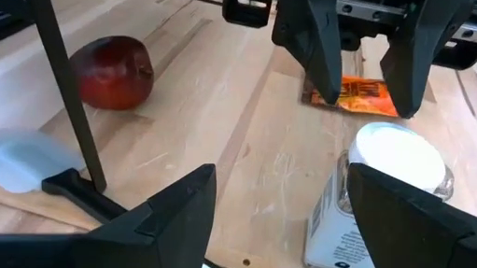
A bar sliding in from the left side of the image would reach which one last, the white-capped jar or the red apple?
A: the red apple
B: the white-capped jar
B

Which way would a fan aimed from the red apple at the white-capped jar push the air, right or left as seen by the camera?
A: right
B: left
A

